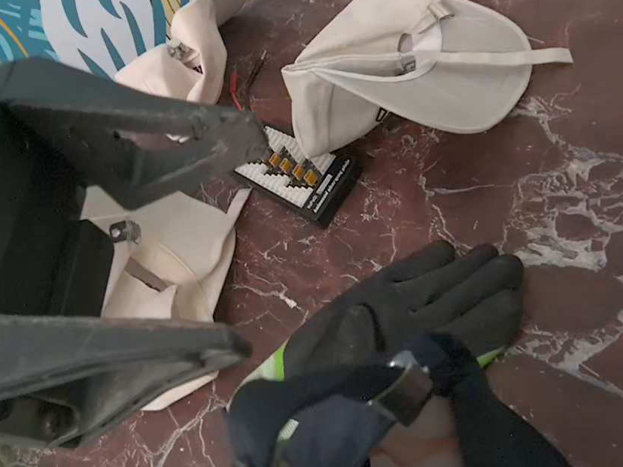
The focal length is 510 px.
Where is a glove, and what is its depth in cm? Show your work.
Location: (436, 293)
Edges: (317, 313), (519, 291)
Span in pixels = √((519 - 317)² + (313 - 291)²) = 203 px
Actual span ≈ 15.1 cm
Depth = focal length × actual span / span in pixels = 510 × 15.1 / 203 = 37.9 cm
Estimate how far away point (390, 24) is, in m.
0.495
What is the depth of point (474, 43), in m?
0.457
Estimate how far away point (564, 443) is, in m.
0.305
